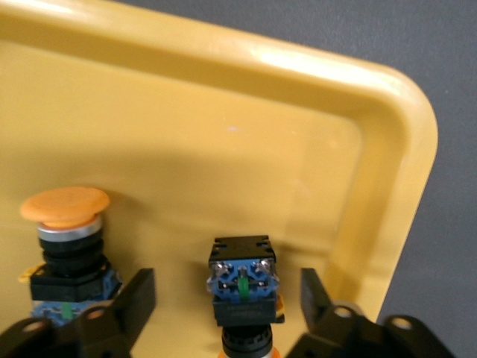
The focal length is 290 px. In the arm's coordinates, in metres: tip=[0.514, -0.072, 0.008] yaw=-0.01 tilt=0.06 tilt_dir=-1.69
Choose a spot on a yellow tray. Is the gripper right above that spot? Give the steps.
Yellow tray: at (214, 130)
Where the gripper would land: (221, 285)
Offset right in the picture ≈ -0.003 m
Offset up in the picture ≈ 0.087 m
Picture right, in the arm's axes = (cos(yaw), sin(yaw)) = (cos(-0.01), sin(-0.01)) = (1.000, -0.010)
Picture up, in the arm's axes = (-sin(yaw), cos(yaw)) = (0.010, 1.000)
Move = offset right × picture right + offset up × picture up = -0.003 × (1.000, -0.010) + 0.087 × (0.010, 1.000) = (-0.002, 0.087) m
Goal = tip + move = (0.514, -0.072) + (-0.002, 0.087) = (0.512, 0.015) m
Length of the move = √((-0.002)² + 0.087²) = 0.087 m
Lined up (within 0.02 m)? 0.087 ≥ 0.02, so no
